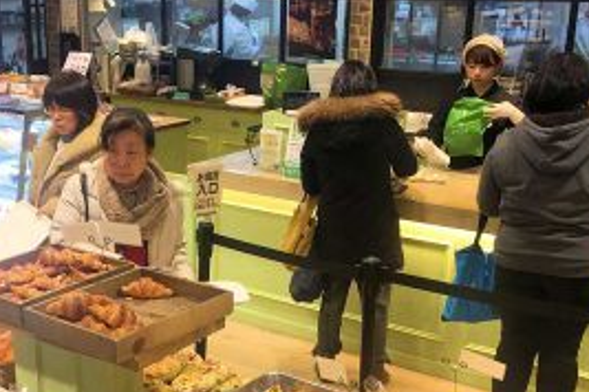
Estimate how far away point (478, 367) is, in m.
2.82
